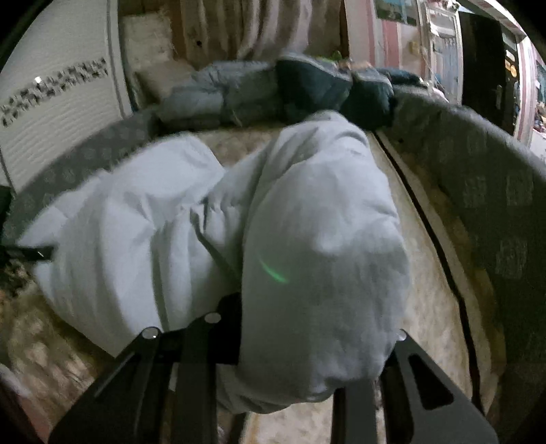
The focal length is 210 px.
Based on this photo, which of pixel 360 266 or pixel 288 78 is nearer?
pixel 360 266

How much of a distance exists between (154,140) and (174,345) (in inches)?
55.22

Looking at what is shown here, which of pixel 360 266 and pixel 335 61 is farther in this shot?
pixel 335 61

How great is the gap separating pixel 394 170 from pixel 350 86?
52.2 cm

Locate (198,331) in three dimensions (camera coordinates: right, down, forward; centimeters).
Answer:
(-2.9, 4.1, 7.0)

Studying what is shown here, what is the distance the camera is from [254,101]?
0.954 metres

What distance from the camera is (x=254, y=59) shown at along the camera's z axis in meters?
1.483

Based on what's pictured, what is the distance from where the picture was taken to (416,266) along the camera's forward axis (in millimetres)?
288

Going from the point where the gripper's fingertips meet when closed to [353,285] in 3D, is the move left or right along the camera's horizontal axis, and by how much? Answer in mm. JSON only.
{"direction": "right", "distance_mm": 23}

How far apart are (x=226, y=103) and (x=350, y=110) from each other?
2.155 ft

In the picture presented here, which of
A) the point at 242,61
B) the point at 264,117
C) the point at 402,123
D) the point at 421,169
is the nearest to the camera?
the point at 421,169

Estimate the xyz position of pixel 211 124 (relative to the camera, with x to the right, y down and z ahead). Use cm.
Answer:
(-34.8, -56.2, 104.9)

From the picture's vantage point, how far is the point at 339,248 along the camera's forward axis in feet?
0.207

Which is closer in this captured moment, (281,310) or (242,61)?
(281,310)

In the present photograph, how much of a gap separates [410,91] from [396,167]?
0.493m

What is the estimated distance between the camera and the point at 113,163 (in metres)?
0.921

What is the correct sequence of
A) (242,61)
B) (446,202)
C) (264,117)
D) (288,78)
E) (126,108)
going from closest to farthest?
(446,202) < (288,78) < (264,117) < (126,108) < (242,61)

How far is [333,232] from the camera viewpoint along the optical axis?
0.067 meters

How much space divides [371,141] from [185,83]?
1.169 m

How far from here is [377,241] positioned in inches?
2.46

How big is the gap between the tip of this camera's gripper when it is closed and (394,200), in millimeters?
418

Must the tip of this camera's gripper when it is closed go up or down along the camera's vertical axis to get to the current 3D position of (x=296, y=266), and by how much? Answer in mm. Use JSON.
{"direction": "up", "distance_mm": 23}

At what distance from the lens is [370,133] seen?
791 millimetres

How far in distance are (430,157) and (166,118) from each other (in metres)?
1.392

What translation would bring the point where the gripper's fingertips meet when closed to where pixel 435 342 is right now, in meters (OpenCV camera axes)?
(0.215, 0.121, 0.054)

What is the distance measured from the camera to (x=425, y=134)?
494mm

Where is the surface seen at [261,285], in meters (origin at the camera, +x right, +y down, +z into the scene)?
(-0.004, 0.022, 0.074)
